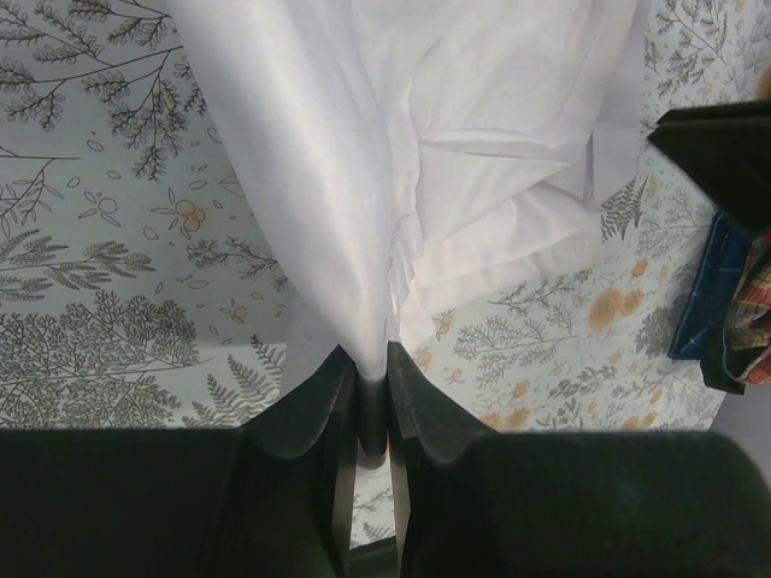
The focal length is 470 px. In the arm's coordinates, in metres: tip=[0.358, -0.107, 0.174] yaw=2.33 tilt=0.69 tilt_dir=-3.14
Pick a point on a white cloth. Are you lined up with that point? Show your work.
White cloth: pixel (413, 155)
Going straight down, the gripper lands at: (244, 233)
Offset right in the picture: about 0.104 m
Offset up in the picture: about 0.039 m
Picture right, in the arm's axes = (cos(yaw), sin(yaw)) = (cos(2.33), sin(2.33)) = (-0.688, 0.725)
Picture up, in the arm's axes = (-sin(yaw), cos(yaw)) = (-0.725, -0.688)
Move = offset right * picture right + offset up * picture up = 0.104 * (-0.688, 0.725) + 0.039 * (-0.725, -0.688) = (-0.100, 0.049) m
Target = tip + move = (0.358, -0.107) + (-0.100, 0.049) = (0.258, -0.058) m
Length of the move = sqrt((-0.100)^2 + 0.049^2) = 0.111 m
Lined up (within 0.02 m)? 0.111 >= 0.02, so no
